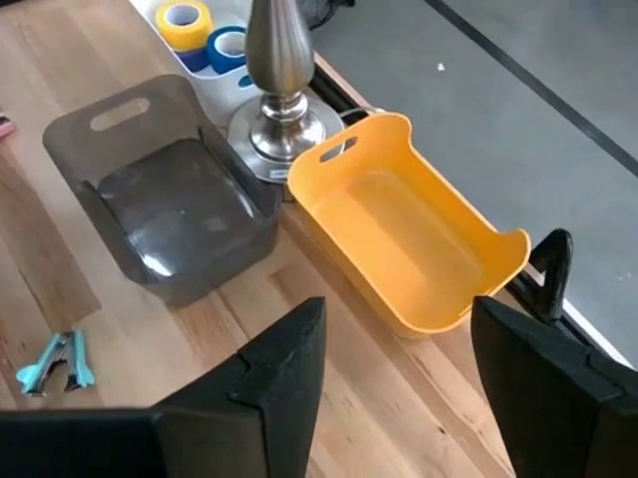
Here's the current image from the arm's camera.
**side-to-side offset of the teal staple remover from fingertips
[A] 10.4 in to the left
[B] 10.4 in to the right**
A

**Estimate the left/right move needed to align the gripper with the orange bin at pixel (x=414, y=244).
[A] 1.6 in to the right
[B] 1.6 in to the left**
A

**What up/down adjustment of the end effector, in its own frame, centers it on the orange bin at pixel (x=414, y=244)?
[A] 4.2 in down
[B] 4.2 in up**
A

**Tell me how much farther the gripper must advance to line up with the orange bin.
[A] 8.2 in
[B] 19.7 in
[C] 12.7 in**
C

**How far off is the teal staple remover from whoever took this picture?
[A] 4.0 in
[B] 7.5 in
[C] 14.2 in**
C

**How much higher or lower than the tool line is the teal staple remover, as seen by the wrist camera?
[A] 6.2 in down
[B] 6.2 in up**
A

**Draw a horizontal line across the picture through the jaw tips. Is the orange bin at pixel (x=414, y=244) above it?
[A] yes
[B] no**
A

